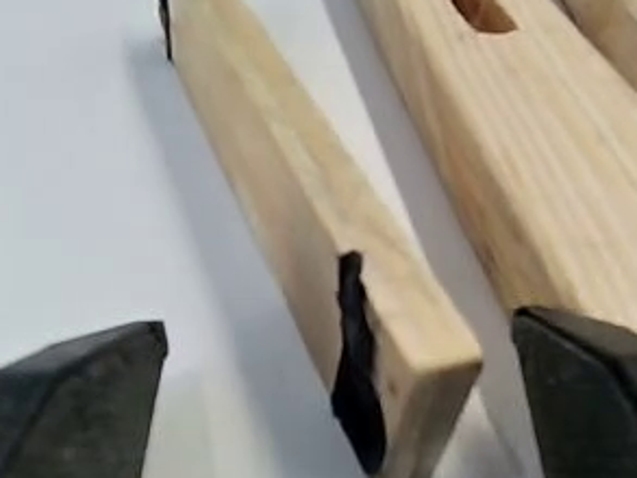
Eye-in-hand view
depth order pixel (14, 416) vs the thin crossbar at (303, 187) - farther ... the thin crossbar at (303, 187)
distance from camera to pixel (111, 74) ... 19cm
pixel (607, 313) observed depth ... 11cm
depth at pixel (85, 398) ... 7cm
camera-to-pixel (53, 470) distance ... 6cm
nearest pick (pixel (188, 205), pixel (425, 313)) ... pixel (425, 313)
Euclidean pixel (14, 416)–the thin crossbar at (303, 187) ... 7cm
